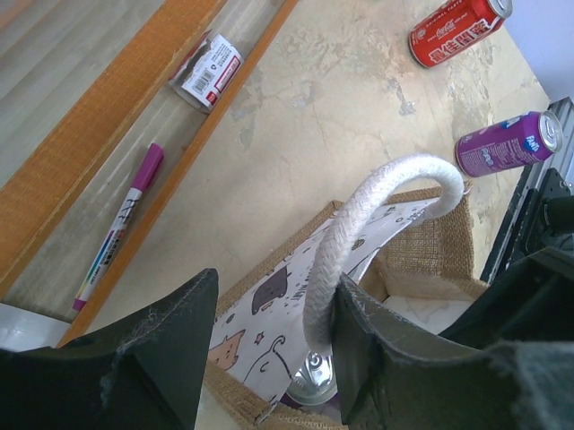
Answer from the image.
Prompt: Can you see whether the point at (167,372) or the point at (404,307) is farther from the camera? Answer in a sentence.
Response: Given the point at (167,372) and the point at (404,307), the farther one from the lens is the point at (404,307).

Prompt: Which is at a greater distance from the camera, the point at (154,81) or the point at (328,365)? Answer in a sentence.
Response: Of the point at (154,81) and the point at (328,365), the more remote from the camera is the point at (328,365).

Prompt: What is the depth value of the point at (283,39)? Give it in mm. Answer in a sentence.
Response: Along the camera's viewing axis, the point at (283,39) is 390 mm out.

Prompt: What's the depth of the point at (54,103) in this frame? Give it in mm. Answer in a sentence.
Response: The camera sees the point at (54,103) at a depth of 271 mm.

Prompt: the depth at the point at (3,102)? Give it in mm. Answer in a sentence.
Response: The picture puts the point at (3,102) at a depth of 255 mm.

